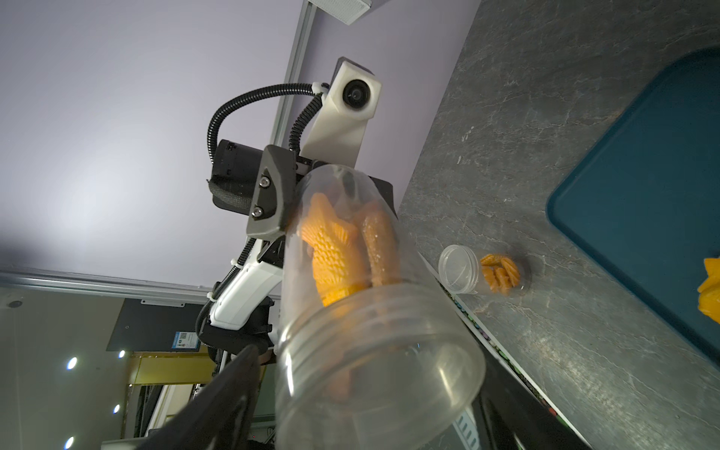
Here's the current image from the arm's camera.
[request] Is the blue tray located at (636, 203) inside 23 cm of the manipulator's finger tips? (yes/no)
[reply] No
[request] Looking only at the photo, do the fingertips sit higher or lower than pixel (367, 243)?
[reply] Lower
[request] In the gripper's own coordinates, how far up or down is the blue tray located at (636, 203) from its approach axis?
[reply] 2.8 cm down
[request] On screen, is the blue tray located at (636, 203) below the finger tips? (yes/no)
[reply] No
